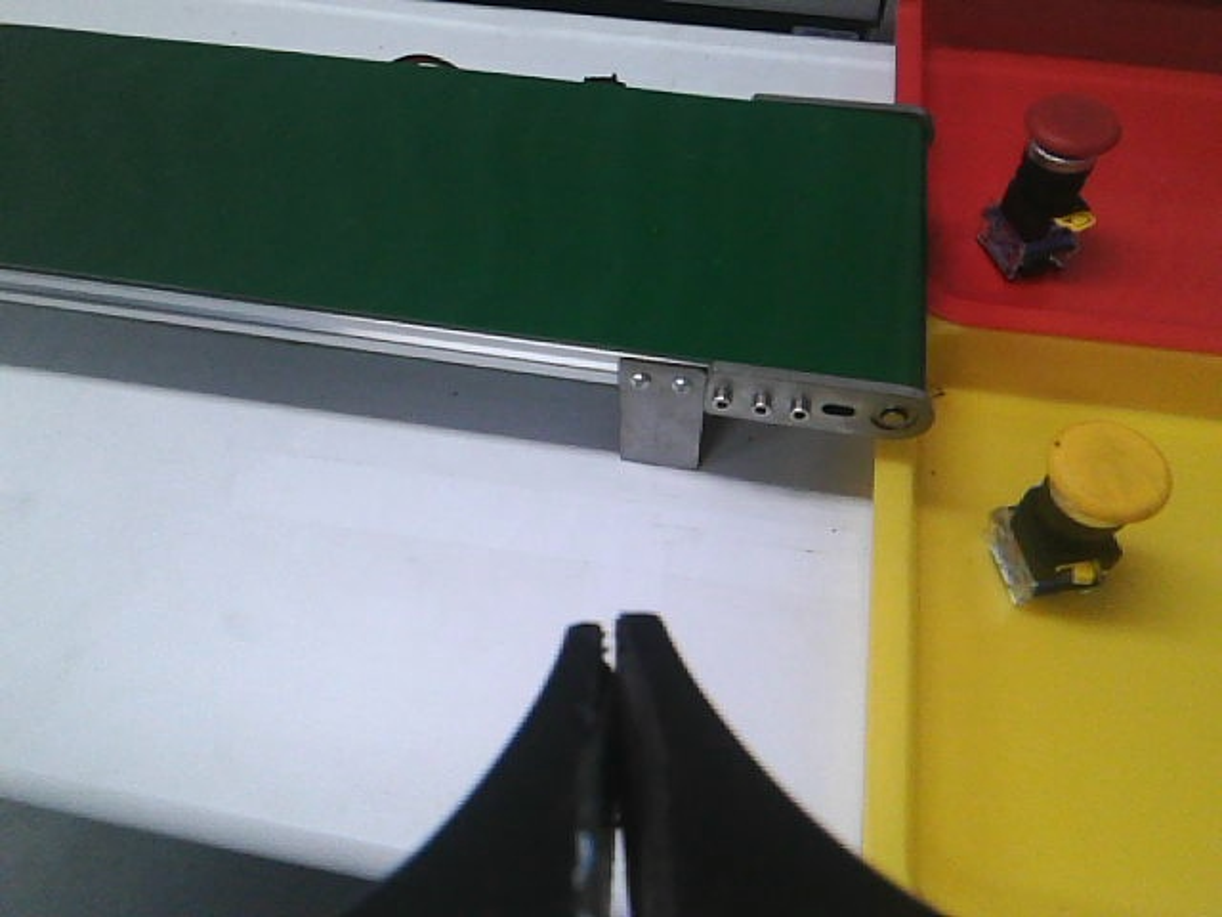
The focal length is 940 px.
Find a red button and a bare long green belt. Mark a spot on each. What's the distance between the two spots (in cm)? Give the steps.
Red button: at (1072, 125), depth ≈ 39.4 cm
Bare long green belt: at (711, 256), depth ≈ 37.1 cm
Gap in the image plane ≈ 16.3 cm
Depth gap = 39.4 - 37.1 = 2.3 cm
Straight-line distance = √(gap in the image plane² + depth gap²) = √(16.3² + 2.3²) = 16.5 cm
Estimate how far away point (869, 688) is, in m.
0.324
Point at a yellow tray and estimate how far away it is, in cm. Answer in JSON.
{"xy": [1045, 778], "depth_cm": 32.5}
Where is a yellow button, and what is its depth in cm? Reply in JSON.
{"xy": [1110, 476], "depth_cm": 30.3}
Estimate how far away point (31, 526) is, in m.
0.391
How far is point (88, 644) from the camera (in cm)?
36.2
